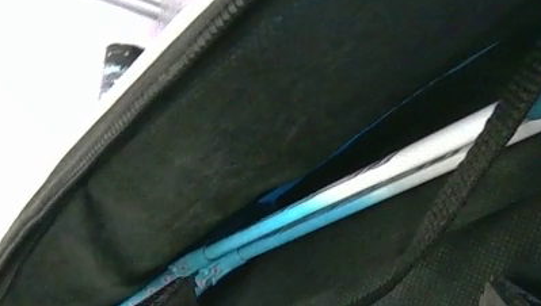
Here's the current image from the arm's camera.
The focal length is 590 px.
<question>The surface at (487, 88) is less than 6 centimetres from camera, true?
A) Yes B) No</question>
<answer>B</answer>
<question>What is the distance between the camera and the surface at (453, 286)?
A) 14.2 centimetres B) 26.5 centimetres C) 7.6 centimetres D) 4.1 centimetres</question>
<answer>A</answer>
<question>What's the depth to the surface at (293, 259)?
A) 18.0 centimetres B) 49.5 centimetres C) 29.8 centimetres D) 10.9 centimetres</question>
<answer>A</answer>
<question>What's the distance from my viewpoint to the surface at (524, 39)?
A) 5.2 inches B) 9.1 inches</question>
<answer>A</answer>
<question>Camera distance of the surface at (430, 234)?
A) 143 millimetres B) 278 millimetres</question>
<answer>A</answer>
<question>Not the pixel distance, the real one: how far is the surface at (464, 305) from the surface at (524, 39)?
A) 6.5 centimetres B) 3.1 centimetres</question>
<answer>A</answer>
